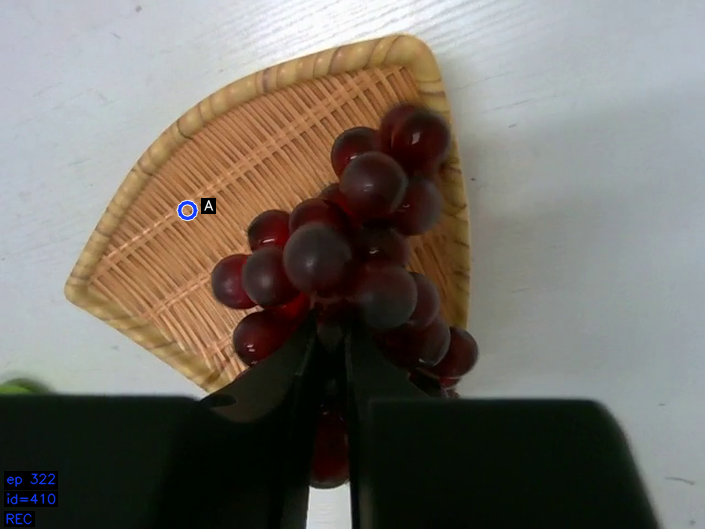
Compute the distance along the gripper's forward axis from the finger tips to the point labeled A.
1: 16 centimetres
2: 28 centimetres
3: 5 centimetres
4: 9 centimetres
4
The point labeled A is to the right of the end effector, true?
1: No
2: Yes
1
